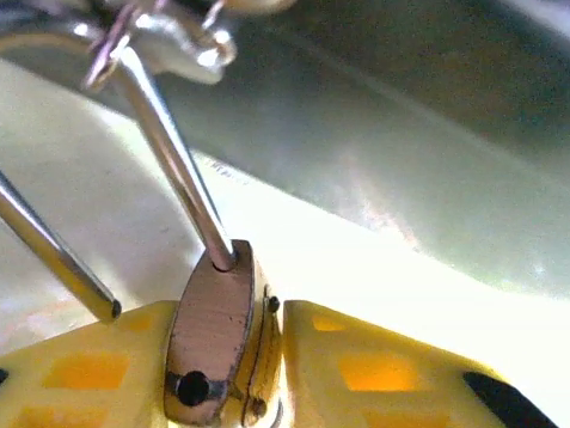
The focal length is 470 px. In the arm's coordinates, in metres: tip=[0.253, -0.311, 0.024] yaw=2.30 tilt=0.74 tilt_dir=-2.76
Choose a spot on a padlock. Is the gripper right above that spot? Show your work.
Padlock: pixel (215, 344)
Going straight down, the gripper lands at: (231, 294)
Error right in the picture ≈ -0.008 m
Error up in the picture ≈ -0.006 m
Picture right, in the arm's axes = (cos(yaw), sin(yaw)) = (cos(2.30), sin(2.30)) = (-0.666, 0.746)
Picture up, in the arm's axes = (-sin(yaw), cos(yaw)) = (-0.746, -0.666)
Move = error right * picture right + error up * picture up = -0.008 * (-0.666, 0.746) + (-0.006) * (-0.746, -0.666) = (0.010, -0.002) m
Target = tip + move = (0.253, -0.311) + (0.010, -0.002) = (0.263, -0.313) m
Distance to move = sqrt(0.010^2 + (-0.002)^2) = 0.010 m
Lined up (within 0.02 m)? 0.010 < 0.02, so yes
